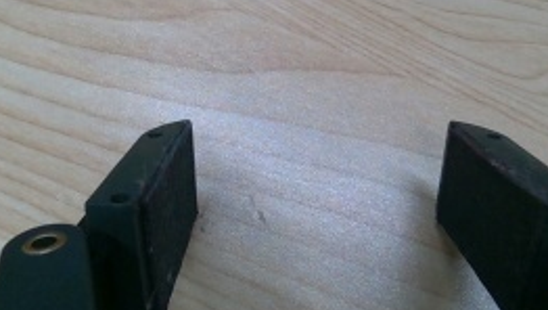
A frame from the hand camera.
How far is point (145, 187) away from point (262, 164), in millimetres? 52 mm
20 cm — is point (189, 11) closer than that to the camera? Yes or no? yes
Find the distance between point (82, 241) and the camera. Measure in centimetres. 6.4 cm
